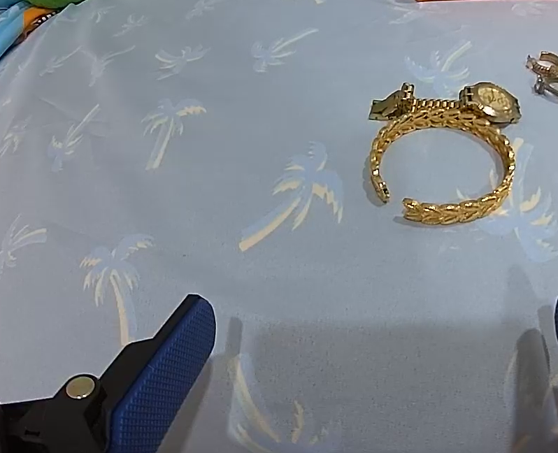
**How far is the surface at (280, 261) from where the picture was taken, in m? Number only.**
0.160

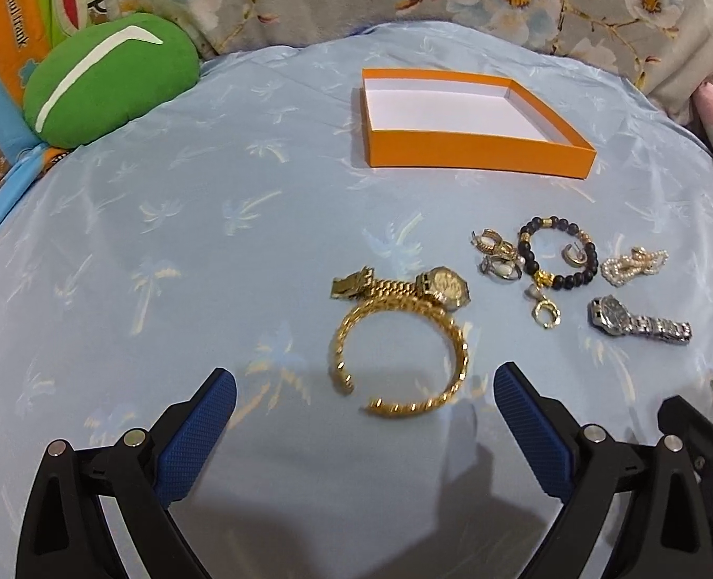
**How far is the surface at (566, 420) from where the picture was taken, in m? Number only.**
0.071

